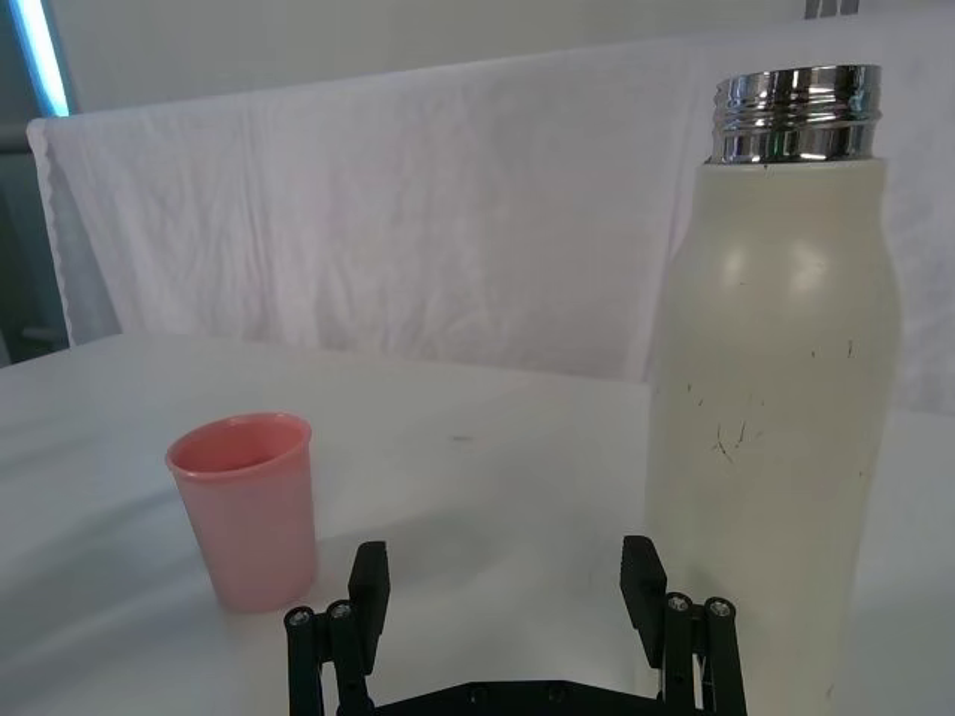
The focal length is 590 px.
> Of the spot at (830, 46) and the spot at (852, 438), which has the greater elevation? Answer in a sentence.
It's the spot at (830, 46).
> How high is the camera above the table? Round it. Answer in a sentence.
It's 0.21 m up.
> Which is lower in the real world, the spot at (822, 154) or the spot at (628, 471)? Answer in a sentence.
The spot at (628, 471) is lower.
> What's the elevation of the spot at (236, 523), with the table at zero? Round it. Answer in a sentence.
Its height is 0.06 m.
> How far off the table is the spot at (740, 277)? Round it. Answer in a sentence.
It's 0.17 m up.
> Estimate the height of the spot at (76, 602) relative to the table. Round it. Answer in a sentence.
Its height is 0.00 m.
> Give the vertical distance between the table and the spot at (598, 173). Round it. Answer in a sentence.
Its height is 0.19 m.
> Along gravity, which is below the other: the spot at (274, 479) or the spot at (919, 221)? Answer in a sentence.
It's the spot at (274, 479).
